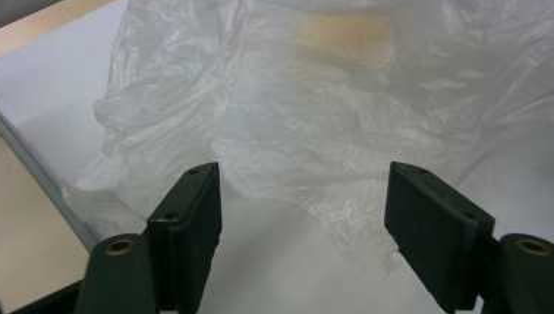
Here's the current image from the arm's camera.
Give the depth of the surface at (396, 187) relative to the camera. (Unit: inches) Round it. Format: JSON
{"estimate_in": 4}
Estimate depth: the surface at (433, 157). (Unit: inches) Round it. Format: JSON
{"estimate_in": 9}
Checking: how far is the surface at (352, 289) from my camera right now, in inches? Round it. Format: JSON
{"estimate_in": 7}
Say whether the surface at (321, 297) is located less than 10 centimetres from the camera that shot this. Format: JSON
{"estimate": false}
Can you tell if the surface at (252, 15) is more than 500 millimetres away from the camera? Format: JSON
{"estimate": false}
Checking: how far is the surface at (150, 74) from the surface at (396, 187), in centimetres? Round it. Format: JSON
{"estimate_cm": 18}
